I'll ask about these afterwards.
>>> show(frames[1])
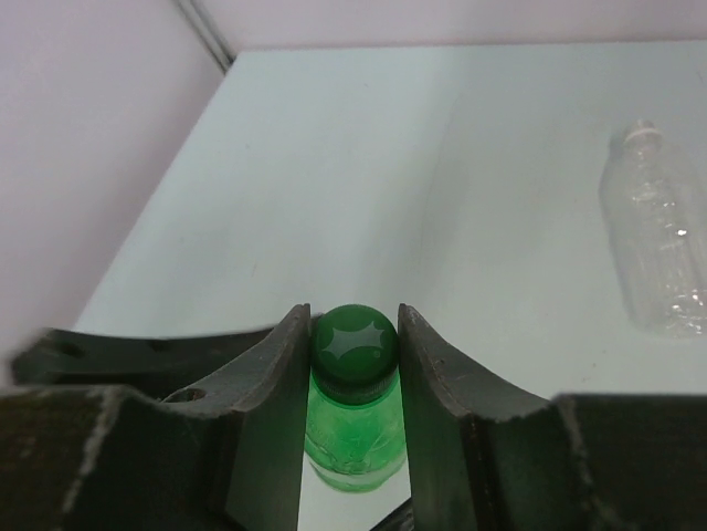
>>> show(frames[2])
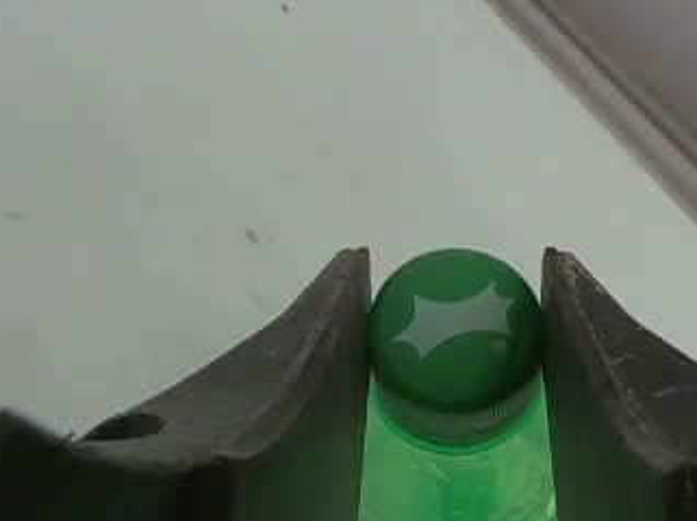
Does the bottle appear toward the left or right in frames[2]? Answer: Right
